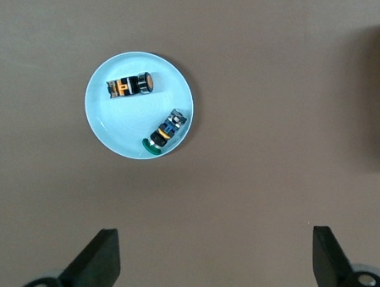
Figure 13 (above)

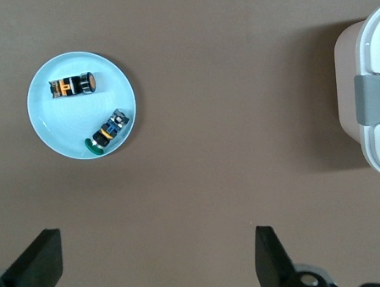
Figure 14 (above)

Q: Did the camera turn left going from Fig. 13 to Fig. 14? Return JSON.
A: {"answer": "no"}
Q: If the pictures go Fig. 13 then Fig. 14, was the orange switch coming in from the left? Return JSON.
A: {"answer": "no"}
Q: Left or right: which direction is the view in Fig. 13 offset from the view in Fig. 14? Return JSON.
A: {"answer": "left"}
